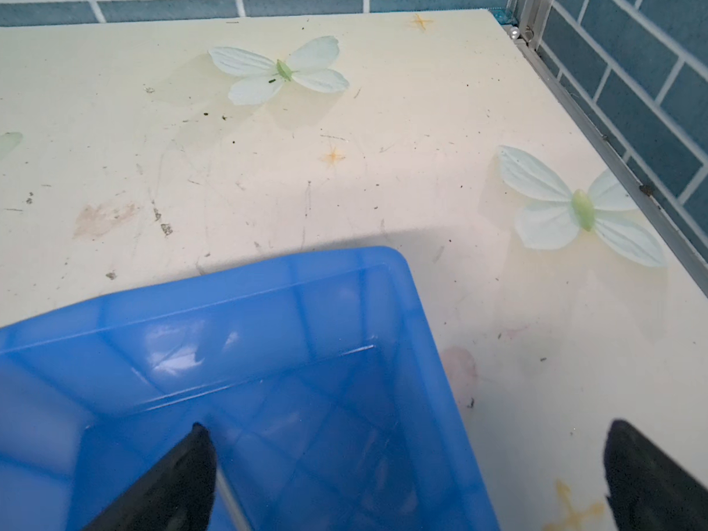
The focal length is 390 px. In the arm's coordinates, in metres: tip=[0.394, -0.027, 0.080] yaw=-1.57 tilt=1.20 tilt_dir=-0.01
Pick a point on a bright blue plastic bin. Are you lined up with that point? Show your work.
Bright blue plastic bin: pixel (198, 290)
Where the gripper would land if lowered vertically: (390, 493)
Offset right in the image ≈ -0.064 m
Offset up in the image ≈ 0.043 m
Image right, in the arm's axes = (cos(yaw), sin(yaw)) = (cos(-1.57), sin(-1.57)) = (0.001, -1.000)
Image up, in the arm's axes = (-sin(yaw), cos(yaw)) = (1.000, 0.001)
Move = offset right * image right + offset up * image up = -0.064 * (0.001, -1.000) + 0.043 * (1.000, 0.001) = (0.043, 0.064) m
Goal = tip + move = (0.394, -0.027) + (0.043, 0.064) = (0.437, 0.037) m
Length of the move = sqrt(0.043^2 + 0.064^2) = 0.077 m
Lined up (within 0.02 m)? 0.077 >= 0.02, so no
